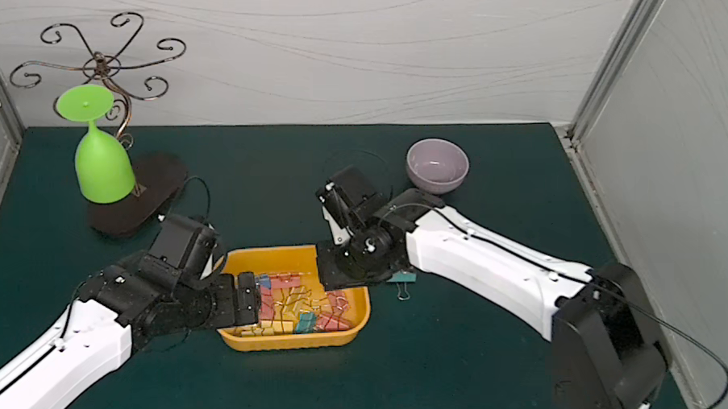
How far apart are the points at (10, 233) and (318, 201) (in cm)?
63.2
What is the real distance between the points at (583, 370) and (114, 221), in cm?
80.8
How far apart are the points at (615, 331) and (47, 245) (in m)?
0.900
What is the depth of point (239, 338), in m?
0.900
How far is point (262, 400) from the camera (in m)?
0.908
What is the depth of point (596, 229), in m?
1.100
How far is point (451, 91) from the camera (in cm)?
121.2
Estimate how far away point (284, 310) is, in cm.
96.0
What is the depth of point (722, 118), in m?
0.889
